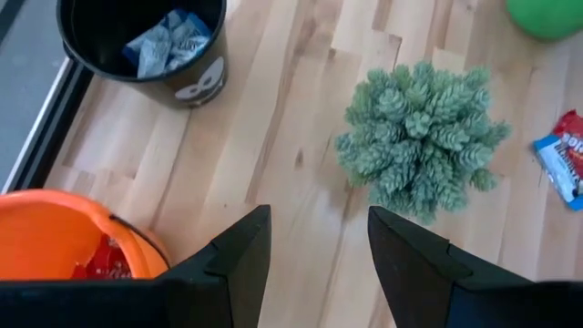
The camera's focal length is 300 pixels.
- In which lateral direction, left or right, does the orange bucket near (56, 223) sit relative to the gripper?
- left
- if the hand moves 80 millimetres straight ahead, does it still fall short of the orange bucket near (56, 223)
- yes
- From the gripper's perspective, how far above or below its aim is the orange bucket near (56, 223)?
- down by 75 millimetres
